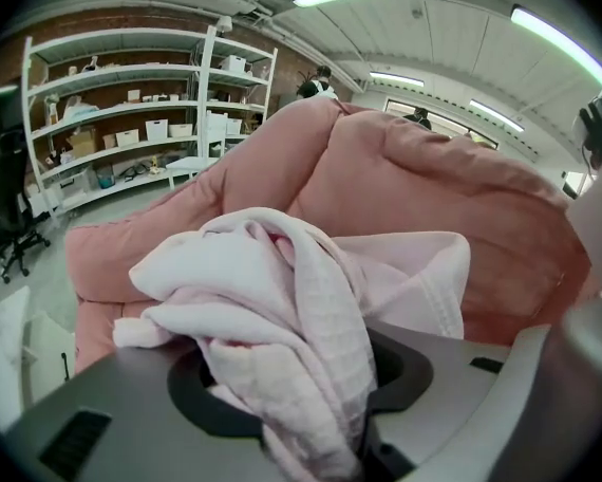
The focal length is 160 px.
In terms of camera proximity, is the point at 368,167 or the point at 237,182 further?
the point at 237,182

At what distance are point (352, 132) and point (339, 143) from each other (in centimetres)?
2.5

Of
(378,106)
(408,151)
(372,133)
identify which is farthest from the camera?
(378,106)

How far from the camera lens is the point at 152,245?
238 mm

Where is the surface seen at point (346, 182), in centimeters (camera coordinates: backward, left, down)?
(-21.1, -6.4, -8.2)

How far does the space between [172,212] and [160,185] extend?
7.915 feet

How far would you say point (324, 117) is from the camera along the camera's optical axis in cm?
24.9

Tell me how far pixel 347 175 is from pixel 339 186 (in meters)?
0.02

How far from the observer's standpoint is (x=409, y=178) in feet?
0.52

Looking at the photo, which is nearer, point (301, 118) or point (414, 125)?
point (414, 125)

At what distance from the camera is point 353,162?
20.4cm

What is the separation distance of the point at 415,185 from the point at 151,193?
2558 mm

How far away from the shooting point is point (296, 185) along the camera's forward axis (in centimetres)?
26.8

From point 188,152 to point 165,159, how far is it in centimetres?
43.8

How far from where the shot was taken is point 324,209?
0.24 metres

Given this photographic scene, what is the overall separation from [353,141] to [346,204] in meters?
0.10

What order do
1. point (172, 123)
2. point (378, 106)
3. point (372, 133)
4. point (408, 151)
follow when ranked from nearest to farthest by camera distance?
point (408, 151), point (372, 133), point (172, 123), point (378, 106)

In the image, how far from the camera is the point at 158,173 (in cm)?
159.8

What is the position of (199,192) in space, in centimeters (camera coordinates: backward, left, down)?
(-27.9, 20.3, -9.6)

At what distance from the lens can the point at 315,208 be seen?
9.77 inches

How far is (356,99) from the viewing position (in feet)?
14.52

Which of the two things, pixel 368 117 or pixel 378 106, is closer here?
pixel 368 117

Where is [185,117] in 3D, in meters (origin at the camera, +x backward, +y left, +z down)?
(-1.791, 1.805, -1.941)
